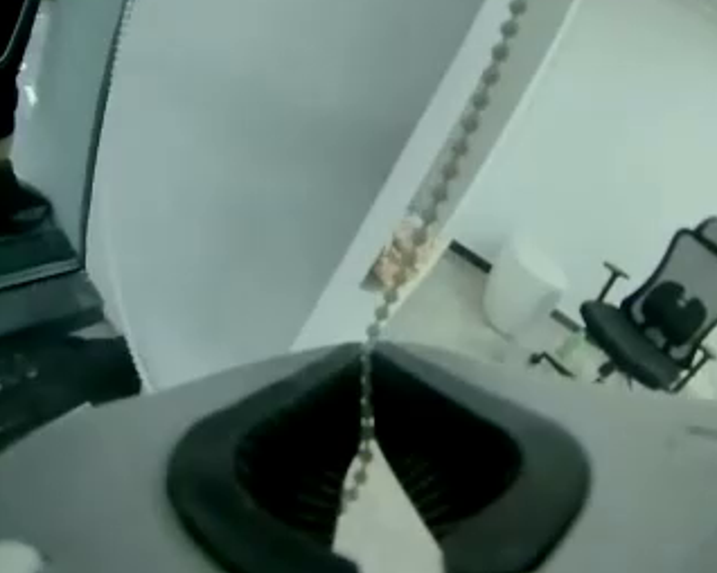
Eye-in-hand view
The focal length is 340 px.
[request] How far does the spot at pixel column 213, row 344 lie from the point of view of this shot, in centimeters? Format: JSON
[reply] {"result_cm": 32.6}
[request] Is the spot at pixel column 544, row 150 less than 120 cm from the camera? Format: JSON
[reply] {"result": false}
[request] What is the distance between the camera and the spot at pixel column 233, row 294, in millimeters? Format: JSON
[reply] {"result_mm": 287}
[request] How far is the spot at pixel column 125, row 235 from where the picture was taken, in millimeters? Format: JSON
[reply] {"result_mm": 352}
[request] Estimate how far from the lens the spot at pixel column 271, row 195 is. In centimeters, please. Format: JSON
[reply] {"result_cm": 23.2}
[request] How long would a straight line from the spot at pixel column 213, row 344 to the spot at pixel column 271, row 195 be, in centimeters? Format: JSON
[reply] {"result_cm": 17.4}
